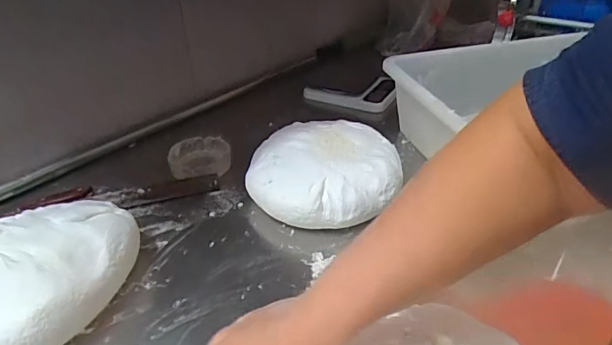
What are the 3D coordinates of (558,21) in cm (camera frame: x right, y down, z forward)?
(65.2, -38.8, 115.1)

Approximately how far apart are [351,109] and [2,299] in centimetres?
71.4

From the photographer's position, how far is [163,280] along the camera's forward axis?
0.567m

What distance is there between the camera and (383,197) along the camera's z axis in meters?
0.640

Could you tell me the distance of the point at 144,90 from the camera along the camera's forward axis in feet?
3.328

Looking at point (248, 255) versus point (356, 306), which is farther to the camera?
point (248, 255)

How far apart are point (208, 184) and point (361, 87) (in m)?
0.550

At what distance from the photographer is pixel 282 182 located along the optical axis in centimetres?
64.0

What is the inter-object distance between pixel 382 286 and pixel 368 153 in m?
0.416

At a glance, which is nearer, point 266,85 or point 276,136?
point 276,136

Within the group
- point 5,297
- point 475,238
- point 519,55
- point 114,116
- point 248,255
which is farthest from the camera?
point 114,116

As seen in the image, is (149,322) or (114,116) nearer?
(149,322)

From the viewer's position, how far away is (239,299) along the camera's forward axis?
0.546 m

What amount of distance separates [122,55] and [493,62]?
76.5cm

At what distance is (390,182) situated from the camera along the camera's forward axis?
25.63 inches

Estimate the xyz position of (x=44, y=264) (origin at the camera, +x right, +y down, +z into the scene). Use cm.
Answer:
(-27.8, 9.7, 47.6)

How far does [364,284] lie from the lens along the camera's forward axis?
0.291m

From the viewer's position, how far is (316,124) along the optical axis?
0.769 m

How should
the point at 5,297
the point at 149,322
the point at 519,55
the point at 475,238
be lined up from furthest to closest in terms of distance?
1. the point at 519,55
2. the point at 149,322
3. the point at 5,297
4. the point at 475,238

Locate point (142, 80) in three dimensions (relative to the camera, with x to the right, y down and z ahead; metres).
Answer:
(-0.364, -0.204, 0.992)

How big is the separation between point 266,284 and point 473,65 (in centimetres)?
62.4

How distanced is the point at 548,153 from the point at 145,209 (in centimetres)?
57.1

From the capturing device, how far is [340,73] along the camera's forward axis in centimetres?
110.8
